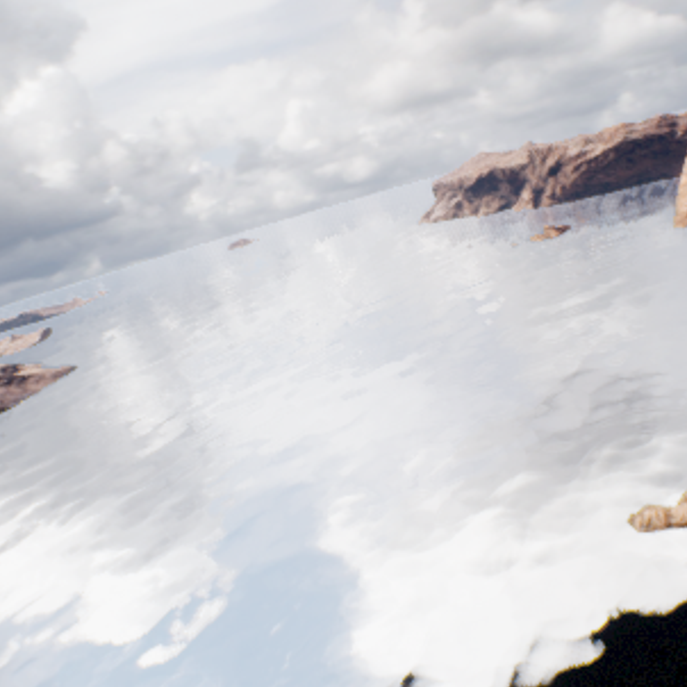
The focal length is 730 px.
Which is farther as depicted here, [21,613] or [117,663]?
[21,613]

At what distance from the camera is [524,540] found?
45.9 m

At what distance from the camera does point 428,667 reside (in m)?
37.9

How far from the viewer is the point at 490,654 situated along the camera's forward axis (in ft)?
123

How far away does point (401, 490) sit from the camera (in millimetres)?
57499

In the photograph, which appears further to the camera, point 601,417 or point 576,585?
point 601,417

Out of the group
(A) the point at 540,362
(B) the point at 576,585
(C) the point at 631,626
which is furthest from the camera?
(A) the point at 540,362

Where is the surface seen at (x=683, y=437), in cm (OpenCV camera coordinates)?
(2442, 656, 5183)

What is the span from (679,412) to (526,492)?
573 inches

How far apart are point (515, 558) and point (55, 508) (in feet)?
171

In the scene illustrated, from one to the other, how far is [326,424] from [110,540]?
23.6 m

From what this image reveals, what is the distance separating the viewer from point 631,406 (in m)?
59.3

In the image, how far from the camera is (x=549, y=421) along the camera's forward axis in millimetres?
61207

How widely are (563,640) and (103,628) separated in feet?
102

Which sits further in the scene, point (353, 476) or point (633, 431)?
point (353, 476)

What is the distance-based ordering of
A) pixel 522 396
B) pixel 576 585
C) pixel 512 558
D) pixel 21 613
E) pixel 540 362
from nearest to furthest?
pixel 576 585 < pixel 512 558 < pixel 21 613 < pixel 522 396 < pixel 540 362

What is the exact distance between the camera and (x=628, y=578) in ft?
129

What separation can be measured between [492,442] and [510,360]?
20.2m

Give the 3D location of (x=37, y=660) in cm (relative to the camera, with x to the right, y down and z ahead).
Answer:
(-2003, 2068, 5011)

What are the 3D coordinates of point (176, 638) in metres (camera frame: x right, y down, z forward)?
(-10.41, 18.37, 47.59)

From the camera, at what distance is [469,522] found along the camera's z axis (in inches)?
1966

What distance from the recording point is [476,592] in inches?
1672

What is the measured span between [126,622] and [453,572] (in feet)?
75.2
